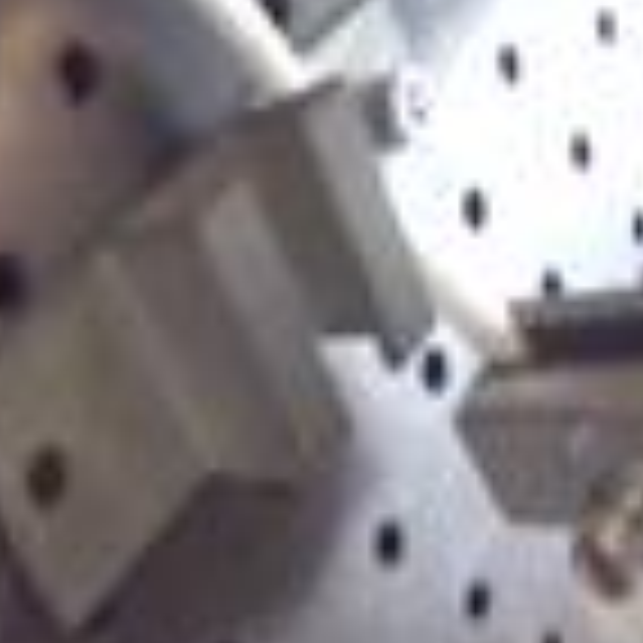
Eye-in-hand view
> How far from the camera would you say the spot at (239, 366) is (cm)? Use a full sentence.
The z-distance from the camera to the spot at (239, 366) is 11.5 centimeters.
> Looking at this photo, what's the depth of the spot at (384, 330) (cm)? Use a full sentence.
The camera sees the spot at (384, 330) at a depth of 12.6 centimeters.
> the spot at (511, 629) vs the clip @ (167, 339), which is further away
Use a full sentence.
Seen from the camera, of the spot at (511, 629) and the clip @ (167, 339) the further one is the spot at (511, 629).
